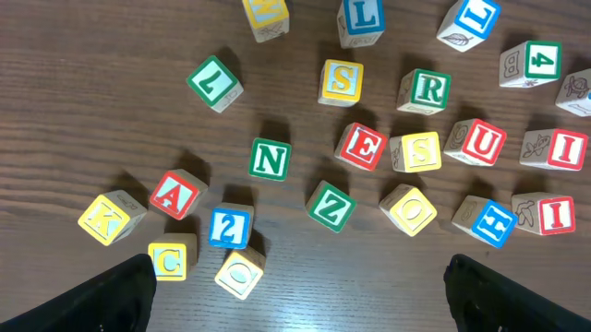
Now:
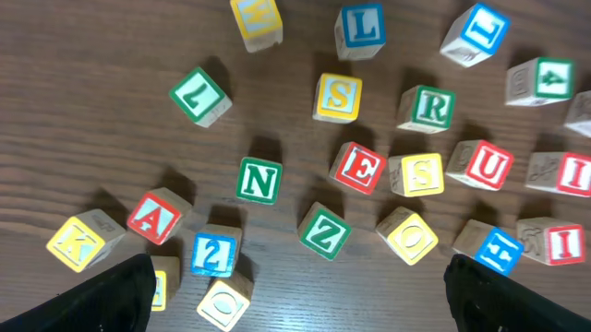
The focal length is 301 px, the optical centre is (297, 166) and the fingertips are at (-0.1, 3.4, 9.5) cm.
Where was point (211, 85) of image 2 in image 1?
[224, 72]
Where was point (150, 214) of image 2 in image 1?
[170, 191]
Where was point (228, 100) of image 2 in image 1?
[240, 87]
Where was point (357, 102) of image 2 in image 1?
[359, 86]
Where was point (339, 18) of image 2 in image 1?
[341, 8]
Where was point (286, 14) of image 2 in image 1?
[292, 5]
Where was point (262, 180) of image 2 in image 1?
[273, 158]
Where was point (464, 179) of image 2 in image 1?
[460, 156]
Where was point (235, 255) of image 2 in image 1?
[248, 230]
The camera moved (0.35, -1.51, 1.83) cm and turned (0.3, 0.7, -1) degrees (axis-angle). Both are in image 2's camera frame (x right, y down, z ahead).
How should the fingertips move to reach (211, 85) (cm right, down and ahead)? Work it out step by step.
Match in image 1: (224, 72)
Lens distortion: small
Corrected for the turn = (224, 72) rotated by (-0.3, -0.7, 1) degrees = (222, 72)
Parallax in y = 72 - 85 = -13 px
Pixels from centre = 72 - 166 = -94 px
Depth = (focal length * move down - pixels from centre * move ahead) / parallax = (301 * (-1.51) - (-94) * 1.83) / (-13) = (-454.51 - (-172.02)) / (-13) = -282.49 / (-13) = 21.7 cm
Right of the camera = (x - centre x) * depth / focal length = (211 - 297) * 21.7 / 301 = -6.2 cm
Down from the camera = (y - centre y) * depth / focal length = (85 - 166) * 21.7 / 301 = -5.8 cm
From the fingertips = (right, down, depth) - fingertips = (-6.2, -5.8, 21.7) - (-0.1, 3.4, 9.5) = (-6.1, -9.2, 12.2) cm
Between the fingers? no
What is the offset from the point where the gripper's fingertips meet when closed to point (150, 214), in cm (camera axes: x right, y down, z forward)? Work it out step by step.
Match in image 1: (170, 191)
Lens distortion: small
Corrected for the turn = (170, 191) rotated by (-0.3, -0.7, 1) degrees = (165, 190)
Parallax in y = 190 - 214 = -24 px
Pixels from centre = 190 - 166 = 24 px
Depth = (focal length * move down - pixels from centre * move ahead) / parallax = (301 * (-1.51) - 24 * 1.83) / (-24) = (-454.51 - 43.92) / (-24) = -498.43 / (-24) = 20.8 cm
Right of the camera ~ -10.3 cm
Down from the camera ~ 3.4 cm
From the fingertips = (right, down, depth) - fingertips = (-10.3, 3.4, 20.8) - (-0.1, 3.4, 9.5) = (-10.2, 0.0, 11.3) cm
Between the fingers? no
